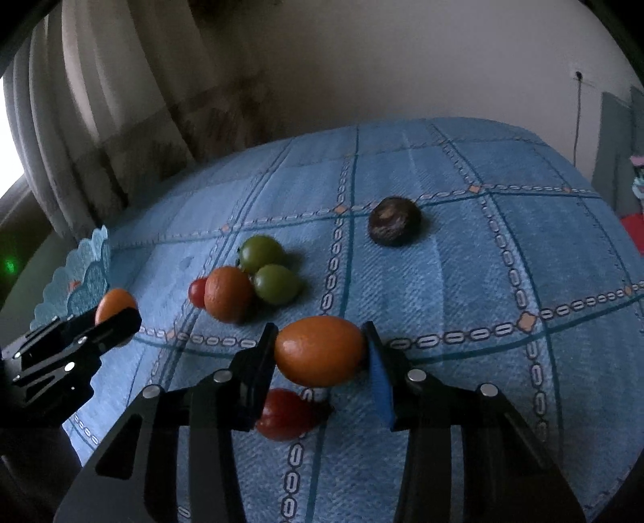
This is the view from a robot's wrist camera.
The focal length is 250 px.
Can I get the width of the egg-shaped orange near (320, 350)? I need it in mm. 39 millimeters.
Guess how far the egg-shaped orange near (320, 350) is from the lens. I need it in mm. 95 millimeters.
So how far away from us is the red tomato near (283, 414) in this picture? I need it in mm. 97 millimeters.
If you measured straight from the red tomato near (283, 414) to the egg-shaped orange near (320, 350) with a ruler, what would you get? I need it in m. 0.038 meters.
